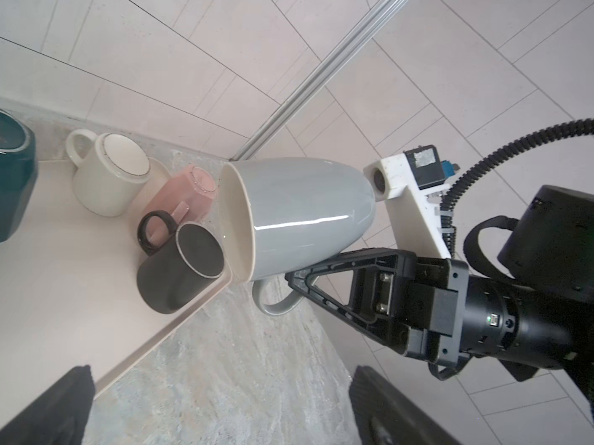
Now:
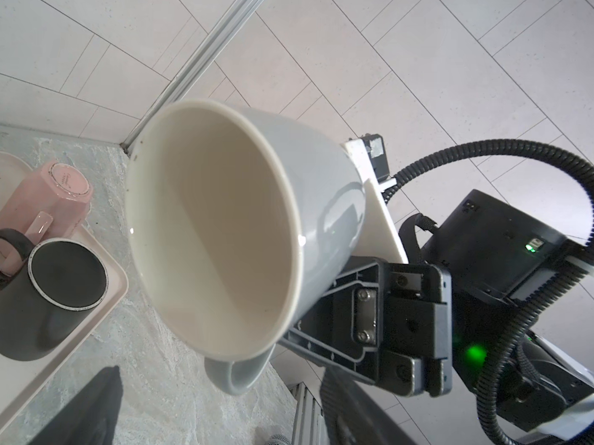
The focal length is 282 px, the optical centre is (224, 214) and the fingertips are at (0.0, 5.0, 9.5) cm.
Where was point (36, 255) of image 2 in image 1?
[180, 231]
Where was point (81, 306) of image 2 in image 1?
[208, 275]
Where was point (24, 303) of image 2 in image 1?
[168, 266]
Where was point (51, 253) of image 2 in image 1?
[189, 232]
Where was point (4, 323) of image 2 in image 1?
[149, 281]
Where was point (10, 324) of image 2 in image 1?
[153, 283]
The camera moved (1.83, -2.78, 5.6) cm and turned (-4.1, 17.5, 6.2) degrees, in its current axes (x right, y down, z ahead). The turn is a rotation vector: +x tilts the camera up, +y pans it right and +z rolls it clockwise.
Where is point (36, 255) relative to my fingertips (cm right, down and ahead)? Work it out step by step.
Match in image 1: (180, 231)
Lens distortion: small
With the camera's turn undone = (180, 231) rotated by (4.1, -17.5, -6.2) degrees = (86, 221)
Shift in x = 86 - 36 = 50 px
Pixels from centre = 86 - 224 = -138 px
Depth = (focal length × move right - pixels from centre × move ahead) / shift = (282 × 1.83 - (-138) × 5.6) / 50 = (516.06 - (-772.8)) / 50 = 1288.86 / 50 = 25.8 cm
Right of the camera ≈ -17.1 cm
Down from the camera ≈ 3.4 cm
From the fingertips = (right, down, depth) - fingertips = (-17.1, 3.4, 25.8) - (0.0, 5.0, 9.5) = (-17.1, -1.6, 16.3) cm
Between the fingers? no
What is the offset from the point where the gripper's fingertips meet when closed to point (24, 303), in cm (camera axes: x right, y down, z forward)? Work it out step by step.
Match in image 1: (168, 266)
Lens distortion: small
With the camera's turn undone = (168, 266) rotated by (4.1, -17.5, -6.2) degrees = (77, 261)
Shift in x = 77 - 24 = 53 px
Pixels from centre = 77 - 224 = -147 px
Depth = (focal length × move right - pixels from centre × move ahead) / shift = (282 × 1.83 - (-147) × 5.6) / 53 = (516.06 - (-823.2)) / 53 = 1339.26 / 53 = 25.3 cm
Right of the camera ≈ -17.8 cm
Down from the camera ≈ 7.4 cm
From the fingertips = (right, down, depth) - fingertips = (-17.8, 7.4, 25.3) - (0.0, 5.0, 9.5) = (-17.8, 2.4, 15.8) cm
Between the fingers? no
